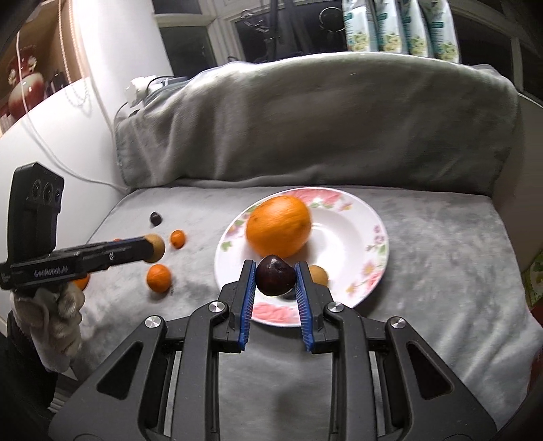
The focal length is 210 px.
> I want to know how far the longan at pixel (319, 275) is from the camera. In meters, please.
0.177 meters
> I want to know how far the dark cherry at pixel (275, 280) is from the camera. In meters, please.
0.110 meters
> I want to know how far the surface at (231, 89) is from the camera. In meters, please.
0.260 meters
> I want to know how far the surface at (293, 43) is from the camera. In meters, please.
1.259 meters
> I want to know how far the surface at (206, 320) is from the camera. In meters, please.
0.069 meters
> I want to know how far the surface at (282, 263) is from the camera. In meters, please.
0.117 meters
